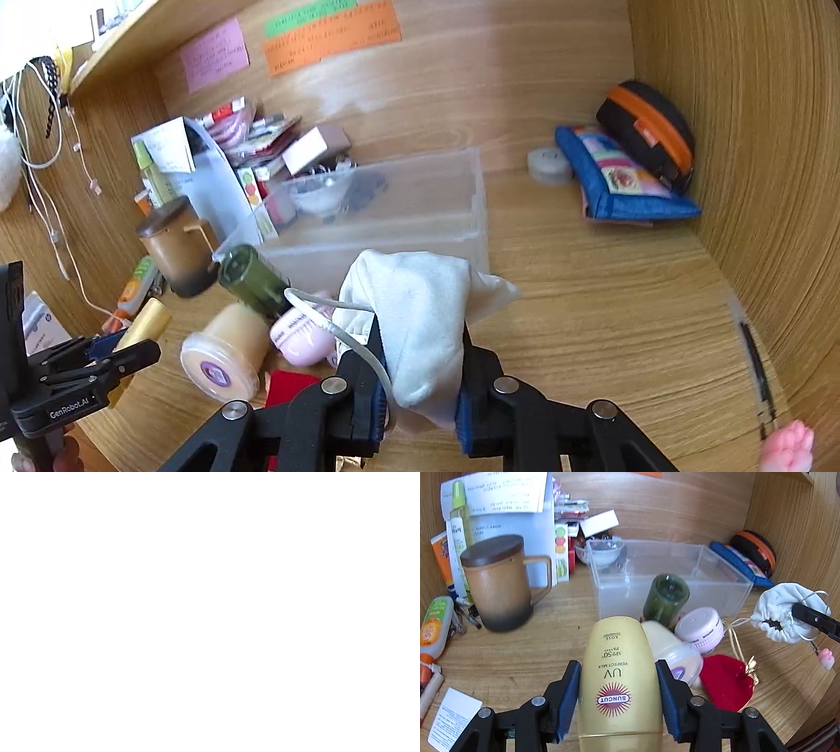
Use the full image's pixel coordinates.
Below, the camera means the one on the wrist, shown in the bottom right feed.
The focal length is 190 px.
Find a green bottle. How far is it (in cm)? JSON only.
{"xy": [666, 598], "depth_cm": 18.2}
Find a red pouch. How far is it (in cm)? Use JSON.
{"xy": [726, 684], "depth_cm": 18.5}
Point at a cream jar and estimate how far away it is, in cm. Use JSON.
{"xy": [701, 630], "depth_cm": 20.3}
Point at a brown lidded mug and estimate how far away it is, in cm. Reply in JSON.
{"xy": [498, 584], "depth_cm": 18.9}
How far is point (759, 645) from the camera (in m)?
0.26
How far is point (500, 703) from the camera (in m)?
0.16
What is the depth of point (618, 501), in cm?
37.9
